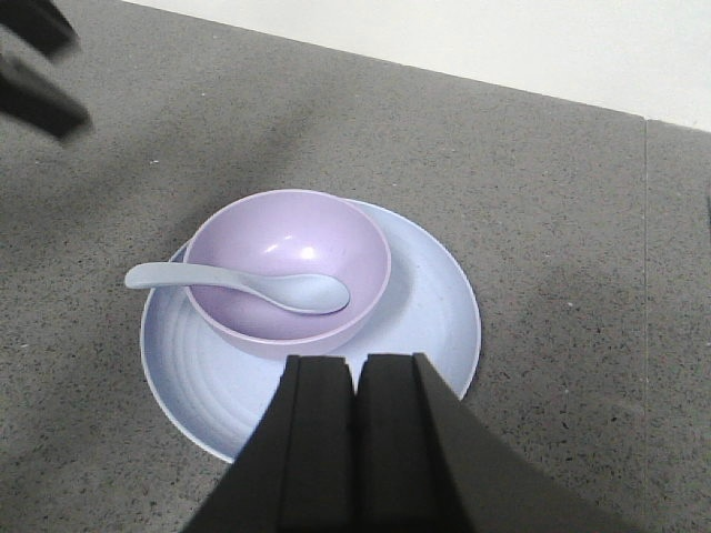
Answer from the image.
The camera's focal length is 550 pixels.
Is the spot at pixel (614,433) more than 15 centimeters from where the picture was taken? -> yes
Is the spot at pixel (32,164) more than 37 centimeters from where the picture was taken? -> yes
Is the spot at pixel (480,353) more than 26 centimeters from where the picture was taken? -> yes
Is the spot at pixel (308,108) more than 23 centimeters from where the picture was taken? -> yes
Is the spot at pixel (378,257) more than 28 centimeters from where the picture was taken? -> yes
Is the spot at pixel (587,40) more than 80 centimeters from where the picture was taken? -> no
